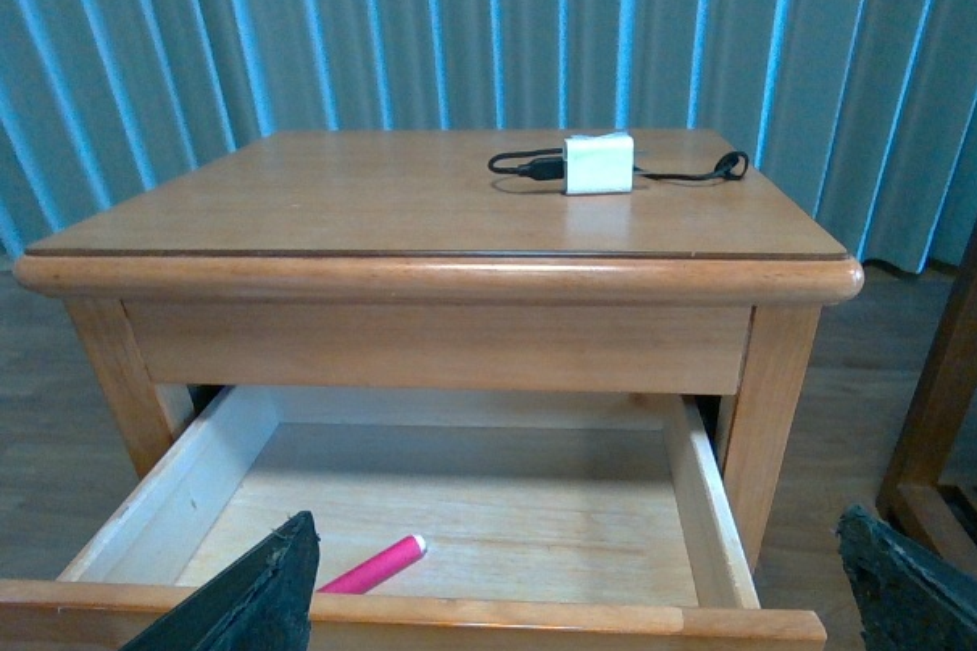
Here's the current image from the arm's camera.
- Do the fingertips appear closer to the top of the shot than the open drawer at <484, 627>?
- yep
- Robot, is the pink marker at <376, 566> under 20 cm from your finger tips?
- nope
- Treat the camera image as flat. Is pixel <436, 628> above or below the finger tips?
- below
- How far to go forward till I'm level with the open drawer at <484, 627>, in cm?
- around 9.1 cm
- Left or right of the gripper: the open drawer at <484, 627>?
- left
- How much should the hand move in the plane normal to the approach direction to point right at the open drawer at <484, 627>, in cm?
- 2.1 cm left and 13.5 cm down
